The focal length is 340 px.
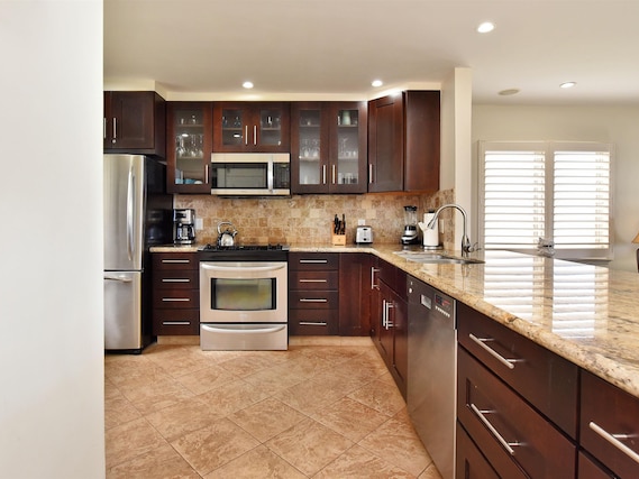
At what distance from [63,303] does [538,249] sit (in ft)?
12.8

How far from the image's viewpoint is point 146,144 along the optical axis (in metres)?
3.13

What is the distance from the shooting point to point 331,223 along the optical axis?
3.66m

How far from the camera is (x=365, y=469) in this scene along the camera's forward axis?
1.55m

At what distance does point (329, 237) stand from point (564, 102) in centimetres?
292

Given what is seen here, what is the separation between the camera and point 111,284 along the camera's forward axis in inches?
114

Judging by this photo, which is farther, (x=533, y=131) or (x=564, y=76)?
(x=533, y=131)

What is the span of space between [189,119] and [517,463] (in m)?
3.53

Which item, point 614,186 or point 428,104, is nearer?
point 428,104

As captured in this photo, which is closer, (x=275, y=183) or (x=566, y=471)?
(x=566, y=471)

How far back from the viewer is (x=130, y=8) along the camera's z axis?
2.01 meters

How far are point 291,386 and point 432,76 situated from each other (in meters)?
2.79

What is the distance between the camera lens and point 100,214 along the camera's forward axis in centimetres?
113

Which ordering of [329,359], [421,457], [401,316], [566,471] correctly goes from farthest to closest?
1. [329,359]
2. [401,316]
3. [421,457]
4. [566,471]

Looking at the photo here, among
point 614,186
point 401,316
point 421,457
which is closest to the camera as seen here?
point 421,457

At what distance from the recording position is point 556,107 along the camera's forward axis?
372cm

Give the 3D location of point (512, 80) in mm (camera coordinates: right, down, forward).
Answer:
(1745, -1437, 3016)

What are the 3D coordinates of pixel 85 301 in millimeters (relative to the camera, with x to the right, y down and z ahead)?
(-708, 188, 1041)

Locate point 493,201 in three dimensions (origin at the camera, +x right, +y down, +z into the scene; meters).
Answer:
(1.87, -0.41, 3.59)

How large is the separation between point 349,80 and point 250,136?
1076mm

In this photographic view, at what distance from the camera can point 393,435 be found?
1.79 metres

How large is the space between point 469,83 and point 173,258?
2984 millimetres

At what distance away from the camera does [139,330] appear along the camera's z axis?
2.94 m
